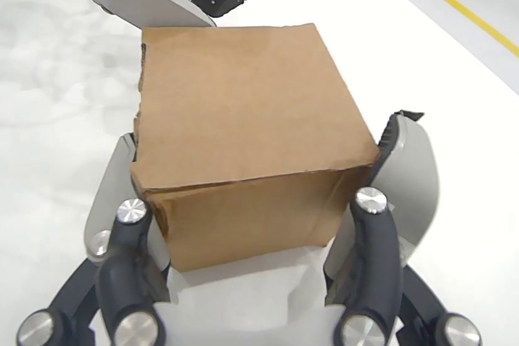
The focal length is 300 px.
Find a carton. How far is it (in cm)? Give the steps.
Pixel: (239, 106)
Endpoints: (136, 149), (373, 142)
Span in pixels = √((373 − 136)² + (149 − 142)²) = 237 px
Physical span ≈ 8.1 cm
Distance from the camera = focal length × physical span ÷ span in pixels = 300 × 8.1 ÷ 237 = 10.3 cm
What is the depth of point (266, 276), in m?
0.149
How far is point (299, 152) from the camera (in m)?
0.100
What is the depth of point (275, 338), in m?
0.055
